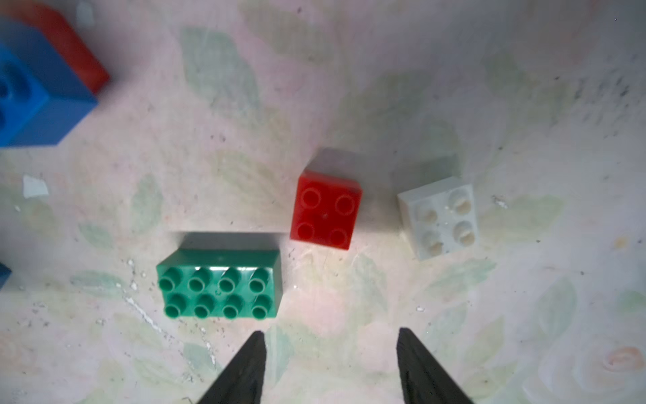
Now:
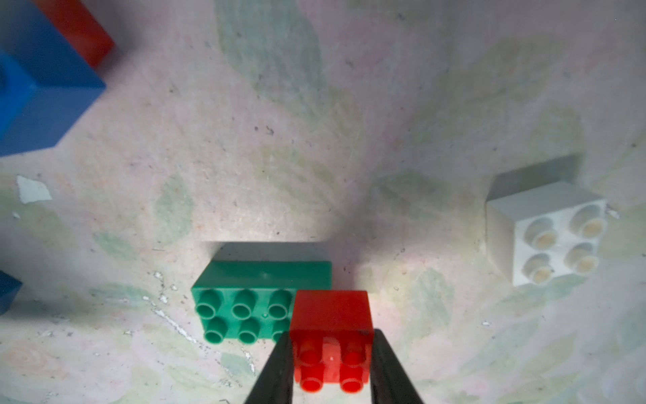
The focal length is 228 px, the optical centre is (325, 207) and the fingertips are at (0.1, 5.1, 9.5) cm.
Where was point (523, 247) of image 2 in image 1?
[417, 225]
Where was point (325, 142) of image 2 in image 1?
[265, 147]
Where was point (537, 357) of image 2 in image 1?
[474, 345]
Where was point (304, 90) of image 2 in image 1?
[247, 108]
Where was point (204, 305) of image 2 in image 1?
[166, 279]
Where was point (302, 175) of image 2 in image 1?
[249, 173]
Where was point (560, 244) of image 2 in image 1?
[446, 222]
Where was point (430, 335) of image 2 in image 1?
[372, 322]
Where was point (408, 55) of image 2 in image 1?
[319, 83]
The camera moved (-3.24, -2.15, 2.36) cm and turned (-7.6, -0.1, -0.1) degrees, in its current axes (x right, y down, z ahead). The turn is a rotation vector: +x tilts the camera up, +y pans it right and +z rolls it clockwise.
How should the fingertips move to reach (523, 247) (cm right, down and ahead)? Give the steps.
Same point in image 1: (417, 225)
Lens distortion: small
With the camera's turn undone = (417, 225) rotated by (7.6, 0.1, 0.1) degrees = (417, 195)
Shift in x = 417 - 523 = -106 px
Pixels from centre = 417 - 325 = 92 px
Depth = (focal length × move right - pixels from centre × move ahead) / shift = (228 × (-3.24) - 92 × 2.36) / (-106) = (-738.72 - 217.12) / (-106) = -955.84 / (-106) = 9.0 cm
Right of the camera = (x - centre x) × depth / focal length = (523 - 325) × 9.0 / 228 = 7.8 cm
Down from the camera = (y - centre y) × depth / focal length = (247 - 207) × 9.0 / 228 = 1.6 cm
From the fingertips = (right, down, depth) - fingertips = (7.8, 1.6, 9.0) - (0.1, 5.1, 9.5) = (7.7, -3.5, -0.5) cm
Between the fingers? no
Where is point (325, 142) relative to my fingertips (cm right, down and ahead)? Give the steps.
Same point in image 1: (265, 147)
Lens distortion: small
With the camera's turn undone = (265, 147) rotated by (7.6, 0.1, 0.1) degrees = (263, 113)
Shift in x = 263 - 325 = -62 px
Pixels from centre = 263 - 325 = -62 px
Depth = (focal length × move right - pixels from centre × move ahead) / shift = (228 × (-3.24) - (-62) × 2.36) / (-62) = (-738.72 - (-146.32)) / (-62) = -592.4 / (-62) = 9.6 cm
Right of the camera ≈ 0.0 cm
Down from the camera ≈ -2.5 cm
From the fingertips = (right, down, depth) - fingertips = (0.0, -2.5, 9.6) - (0.1, 5.1, 9.5) = (-0.1, -7.6, 0.1) cm
Between the fingers? no
